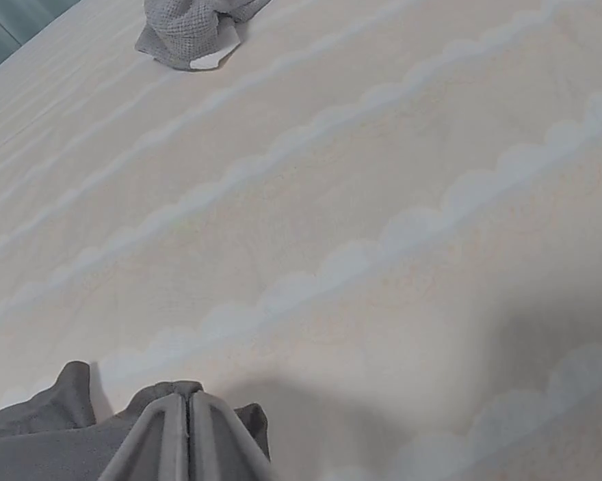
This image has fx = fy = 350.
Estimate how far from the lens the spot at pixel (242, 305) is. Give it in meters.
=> 0.149
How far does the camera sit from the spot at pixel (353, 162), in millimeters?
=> 171
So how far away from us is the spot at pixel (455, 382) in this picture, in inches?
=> 4.5
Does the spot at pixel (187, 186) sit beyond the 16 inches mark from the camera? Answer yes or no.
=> No.
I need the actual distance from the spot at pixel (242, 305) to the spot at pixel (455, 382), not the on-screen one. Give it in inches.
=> 3.4
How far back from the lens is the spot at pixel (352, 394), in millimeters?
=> 121
